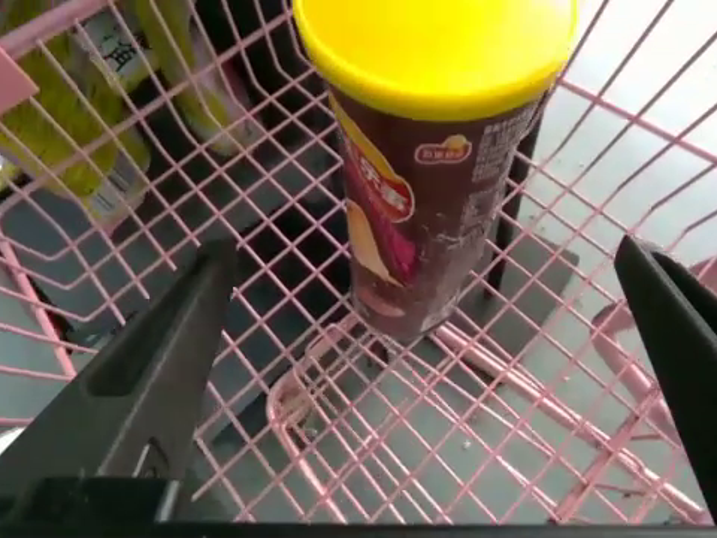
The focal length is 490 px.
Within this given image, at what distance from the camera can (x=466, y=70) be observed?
11.9 centimetres

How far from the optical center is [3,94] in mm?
255

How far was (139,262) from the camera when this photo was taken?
0.46 meters

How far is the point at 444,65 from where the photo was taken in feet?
0.40

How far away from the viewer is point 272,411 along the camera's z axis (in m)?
0.75
